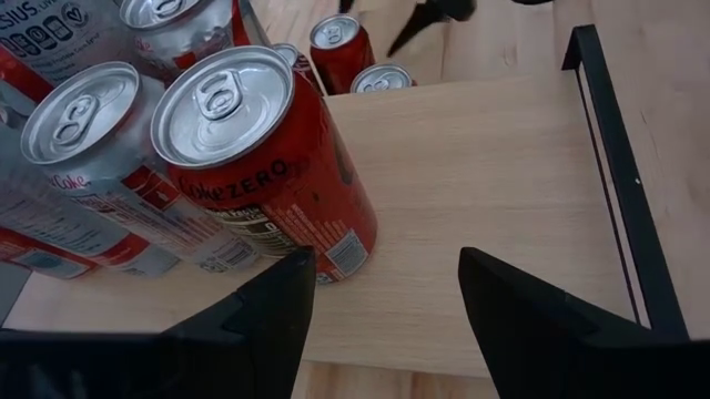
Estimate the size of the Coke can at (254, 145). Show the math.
True size ≈ 12.2 cm
Endpoints: (180, 75), (369, 254)
Size in the image = √((369 − 180)² + (254 − 75)²) = 260 px
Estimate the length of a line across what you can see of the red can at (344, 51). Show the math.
True size ≈ 5.9 cm
Endpoints: (315, 64), (368, 41)
Size in the image = √((368 − 315)² + (64 − 41)²) = 58 px
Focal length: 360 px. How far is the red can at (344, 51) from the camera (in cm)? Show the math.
Distance from the camera = focal length × true size ÷ size in the image = 360 × 5.9 ÷ 58 = 36.6 cm
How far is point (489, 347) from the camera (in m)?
0.087
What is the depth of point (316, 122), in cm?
12.5
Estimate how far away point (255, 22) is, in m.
0.200
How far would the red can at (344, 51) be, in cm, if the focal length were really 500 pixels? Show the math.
Distance from the camera = focal length × true size ÷ size in the image = 500 × 5.9 ÷ 58 = 50.9 cm
